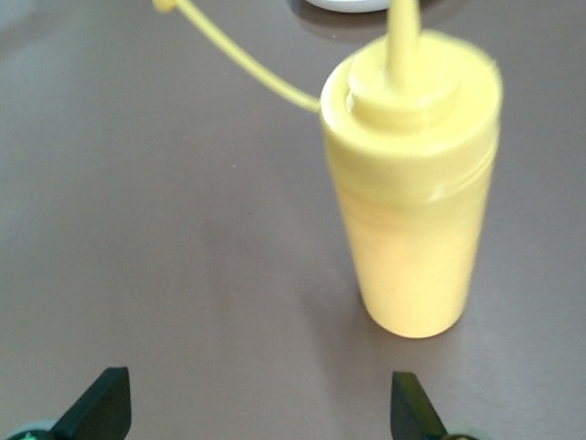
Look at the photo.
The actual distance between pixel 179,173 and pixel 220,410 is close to 206 mm.
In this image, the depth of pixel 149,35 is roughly 535 mm.
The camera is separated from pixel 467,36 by 402 mm.
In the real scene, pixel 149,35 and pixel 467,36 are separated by 363 mm, point to point.
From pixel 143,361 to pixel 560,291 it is 266 mm.
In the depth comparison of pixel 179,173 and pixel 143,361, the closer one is pixel 143,361.
